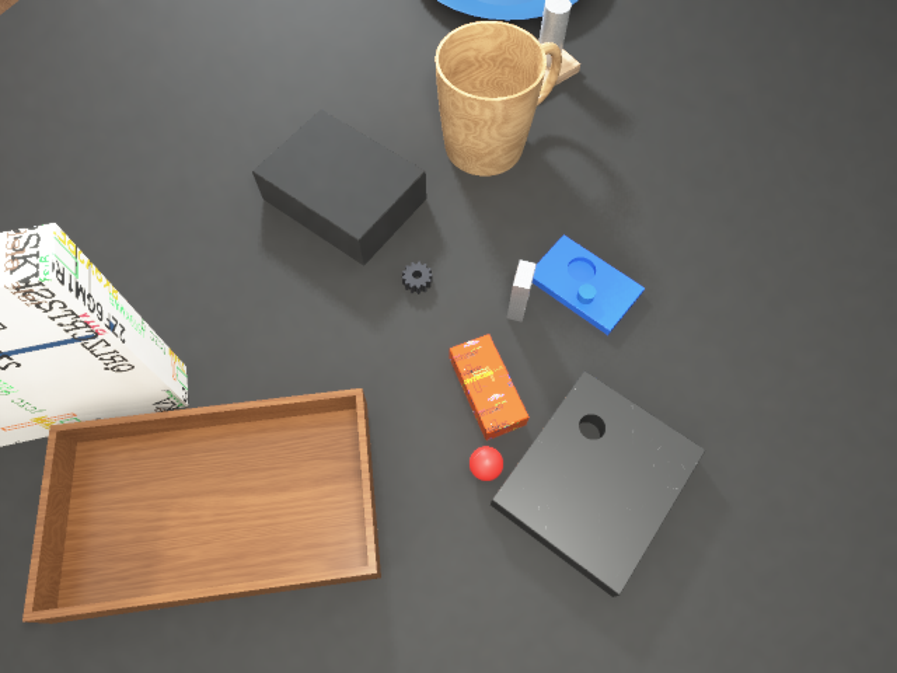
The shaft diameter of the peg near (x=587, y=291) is 1.5 cm.
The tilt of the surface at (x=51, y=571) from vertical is 0 degrees.
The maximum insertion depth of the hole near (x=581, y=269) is 0.7 cm.
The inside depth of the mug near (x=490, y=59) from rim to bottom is 10.2 cm.
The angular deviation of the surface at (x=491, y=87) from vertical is 6 degrees.
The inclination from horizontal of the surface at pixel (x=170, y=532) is 0 degrees.
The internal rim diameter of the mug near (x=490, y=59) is 9.1 cm.
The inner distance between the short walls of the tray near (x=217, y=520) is 22.4 cm.
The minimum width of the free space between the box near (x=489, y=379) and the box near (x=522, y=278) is 3.0 cm.
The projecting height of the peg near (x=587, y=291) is 1.0 cm.
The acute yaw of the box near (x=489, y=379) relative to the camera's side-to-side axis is 68 degrees.
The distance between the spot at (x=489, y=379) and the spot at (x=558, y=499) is 10.7 cm.
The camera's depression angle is 64 degrees.
